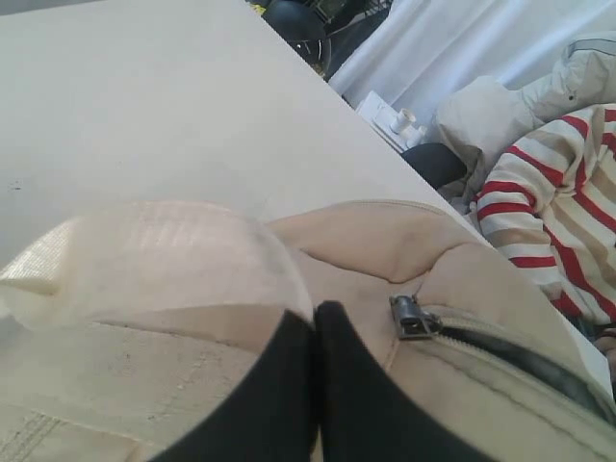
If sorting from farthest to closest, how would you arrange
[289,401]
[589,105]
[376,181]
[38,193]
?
[589,105] → [376,181] → [38,193] → [289,401]

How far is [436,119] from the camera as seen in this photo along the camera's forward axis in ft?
3.76

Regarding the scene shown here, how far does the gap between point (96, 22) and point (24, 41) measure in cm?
8.8

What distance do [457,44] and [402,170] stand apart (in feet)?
4.55

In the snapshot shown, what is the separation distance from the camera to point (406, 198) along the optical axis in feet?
2.02

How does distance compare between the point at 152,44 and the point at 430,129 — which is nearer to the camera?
the point at 152,44

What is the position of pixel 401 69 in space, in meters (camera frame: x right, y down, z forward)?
(0.390, -0.572, 1.945)

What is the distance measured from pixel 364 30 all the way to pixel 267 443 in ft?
7.61

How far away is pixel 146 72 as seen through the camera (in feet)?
1.55

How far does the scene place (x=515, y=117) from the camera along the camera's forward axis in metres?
1.11

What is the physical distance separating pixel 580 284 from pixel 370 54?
4.096 ft

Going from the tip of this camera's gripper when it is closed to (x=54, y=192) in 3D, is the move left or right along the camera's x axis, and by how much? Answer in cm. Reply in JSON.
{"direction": "left", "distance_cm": 18.0}

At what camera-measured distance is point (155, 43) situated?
50.9 cm

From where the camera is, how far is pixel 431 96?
6.404 feet

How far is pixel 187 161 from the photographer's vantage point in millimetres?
431

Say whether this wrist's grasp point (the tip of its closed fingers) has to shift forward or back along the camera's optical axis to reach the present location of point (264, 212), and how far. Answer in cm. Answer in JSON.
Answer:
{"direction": "forward", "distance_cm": 32.8}

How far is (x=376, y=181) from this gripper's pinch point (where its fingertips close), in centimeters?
49.4

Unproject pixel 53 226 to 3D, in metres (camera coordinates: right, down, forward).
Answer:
(-0.170, 0.011, 0.322)

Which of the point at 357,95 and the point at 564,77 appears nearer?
the point at 564,77

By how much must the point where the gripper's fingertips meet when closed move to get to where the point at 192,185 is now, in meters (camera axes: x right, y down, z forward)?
(-0.102, -0.053, 0.297)

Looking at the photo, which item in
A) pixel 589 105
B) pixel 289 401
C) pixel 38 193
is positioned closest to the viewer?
pixel 289 401

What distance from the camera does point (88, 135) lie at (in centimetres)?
38.5

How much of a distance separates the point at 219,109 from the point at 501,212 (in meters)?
0.71

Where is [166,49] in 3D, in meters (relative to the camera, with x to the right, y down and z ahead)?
(-0.151, -0.173, 0.516)

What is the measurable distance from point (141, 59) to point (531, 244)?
0.83 m

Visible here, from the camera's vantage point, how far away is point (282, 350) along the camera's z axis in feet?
0.30

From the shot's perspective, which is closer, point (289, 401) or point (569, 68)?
point (289, 401)
